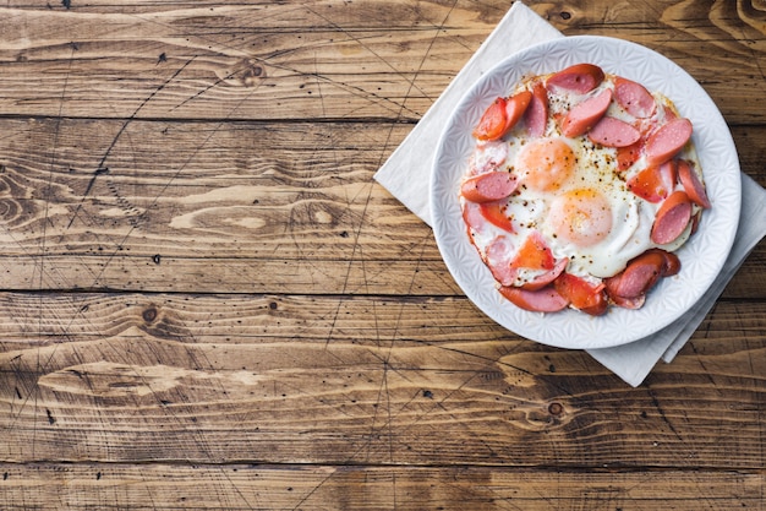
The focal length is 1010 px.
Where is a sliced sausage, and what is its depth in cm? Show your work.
Location: (640, 277)
Edge pixels: (611, 299), (674, 254)
Apparent size = √((674 - 611)² + (299 - 254)²) = 77 px
True size ≈ 6.3 cm
Distance = focal length × true size / apparent size = 1010 × 6.3 / 77 = 82.6 cm
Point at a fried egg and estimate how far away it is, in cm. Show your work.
Location: (572, 195)
Edge pixels: (479, 141), (674, 249)
Apparent size = √((674 - 479)² + (249 - 141)²) = 223 px
True size ≈ 18.1 cm
Distance = focal length × true size / apparent size = 1010 × 18.1 / 223 = 82.0 cm
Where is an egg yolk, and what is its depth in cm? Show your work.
Location: (580, 217)
Edge pixels: (548, 215), (611, 219)
Apparent size = √((611 - 548)² + (219 - 215)²) = 63 px
True size ≈ 5.0 cm
Distance = focal length × true size / apparent size = 1010 × 5.0 / 63 = 80.2 cm
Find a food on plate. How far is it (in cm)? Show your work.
Location: (581, 190)
Edge pixels: (540, 310), (623, 77)
Apparent size = √((623 - 540)² + (310 - 77)²) = 247 px
True size ≈ 20.0 cm
Distance = focal length × true size / apparent size = 1010 × 20.0 / 247 = 81.8 cm
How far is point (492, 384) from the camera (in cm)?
88.2
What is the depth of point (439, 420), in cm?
88.5
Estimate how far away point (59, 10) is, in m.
0.898
